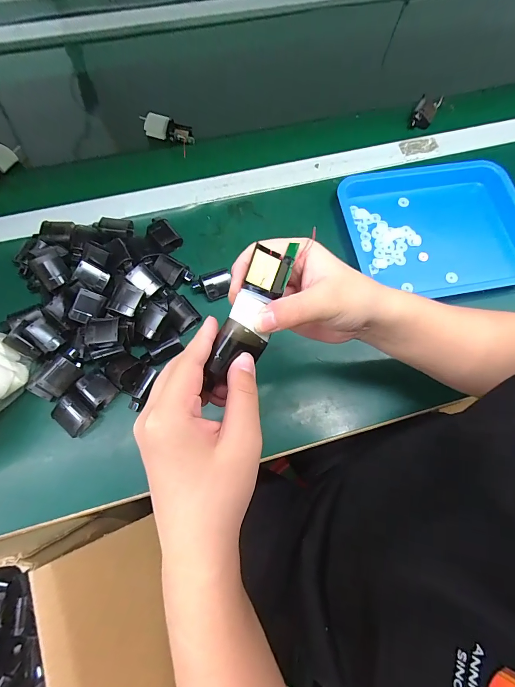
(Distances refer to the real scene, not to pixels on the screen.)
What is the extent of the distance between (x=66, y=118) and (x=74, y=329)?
852 mm

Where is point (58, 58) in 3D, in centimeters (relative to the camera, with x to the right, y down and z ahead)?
(-47.7, -68.2, 80.2)

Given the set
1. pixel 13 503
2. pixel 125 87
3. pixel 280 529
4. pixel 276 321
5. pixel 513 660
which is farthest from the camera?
pixel 125 87

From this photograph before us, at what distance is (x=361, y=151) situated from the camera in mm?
578

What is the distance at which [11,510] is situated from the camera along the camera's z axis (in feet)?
1.323

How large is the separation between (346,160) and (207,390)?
20.03 inches

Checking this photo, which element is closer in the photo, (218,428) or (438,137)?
(218,428)

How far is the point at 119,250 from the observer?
48.2 cm

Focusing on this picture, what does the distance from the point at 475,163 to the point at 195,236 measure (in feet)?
1.563

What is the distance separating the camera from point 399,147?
58.5cm

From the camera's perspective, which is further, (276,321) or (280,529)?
(280,529)

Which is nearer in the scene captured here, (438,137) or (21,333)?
(21,333)

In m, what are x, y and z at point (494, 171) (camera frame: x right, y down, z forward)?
(0.389, -0.282, 0.550)

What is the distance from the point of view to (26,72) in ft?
2.725

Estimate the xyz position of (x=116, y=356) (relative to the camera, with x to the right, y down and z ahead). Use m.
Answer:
(-0.179, 0.016, 0.423)

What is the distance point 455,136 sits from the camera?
1.973ft

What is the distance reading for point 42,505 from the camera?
1.362 feet

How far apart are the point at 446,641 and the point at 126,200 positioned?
0.601 metres

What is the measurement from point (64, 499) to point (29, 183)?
49.5 centimetres

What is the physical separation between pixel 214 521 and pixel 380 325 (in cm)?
21.0

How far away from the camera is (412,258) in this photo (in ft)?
1.690

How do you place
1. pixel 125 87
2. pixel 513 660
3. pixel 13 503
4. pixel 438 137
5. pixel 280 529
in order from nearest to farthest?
1. pixel 513 660
2. pixel 13 503
3. pixel 280 529
4. pixel 438 137
5. pixel 125 87

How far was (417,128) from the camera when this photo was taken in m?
0.611
